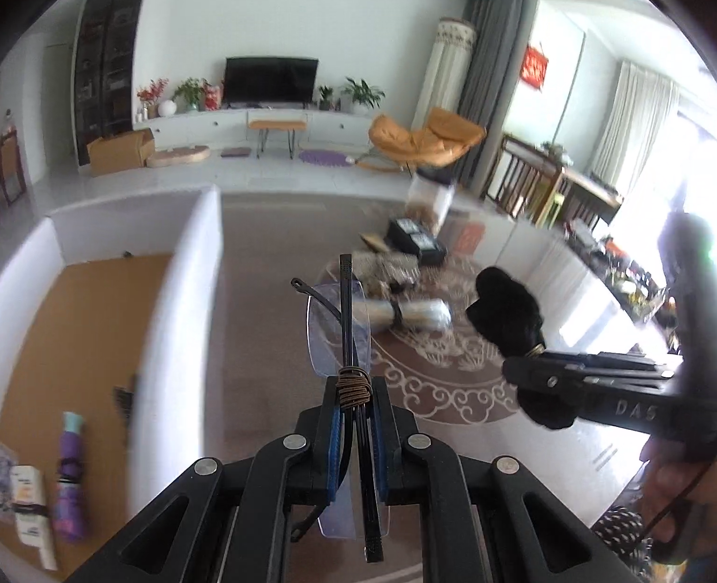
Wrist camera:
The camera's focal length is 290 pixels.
How far from the camera would you say the dark tray at (416, 240) is? Use cm. Use a full sentence.
=> Relative to the camera, the dark tray at (416, 240) sits at a depth of 43.7 centimetres.
How far from the camera would you say the brown counter at (265, 278) is? Use cm. Use a full sentence.
=> Relative to the camera, the brown counter at (265, 278) sits at a depth of 35.5 centimetres.
How far from the camera would you say point (414, 124) is? Use cm. Use a full sentence.
=> Relative to the camera, point (414, 124) sits at a depth of 256.1 centimetres.
How far from the camera would you say the open white box at (190, 287) is? Use cm. Use a full sentence.
=> Relative to the camera, the open white box at (190, 287) sits at a depth of 22.2 centimetres.
How far from the camera would you say point (108, 248) is? Use cm. Use a full sentence.
=> Relative to the camera, point (108, 248) sits at a depth of 31.2 centimetres.
